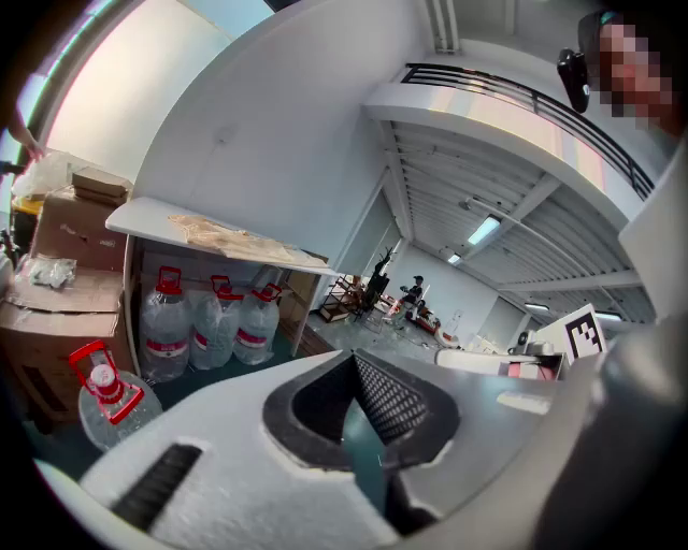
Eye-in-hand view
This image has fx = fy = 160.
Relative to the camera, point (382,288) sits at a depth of 391.1 cm.
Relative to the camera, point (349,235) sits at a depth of 237.3 cm.
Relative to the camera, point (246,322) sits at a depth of 81.9 cm.
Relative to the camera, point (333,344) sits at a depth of 212.6 cm.
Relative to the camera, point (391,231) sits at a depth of 418.4 cm.
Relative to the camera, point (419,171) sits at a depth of 212.5 cm.
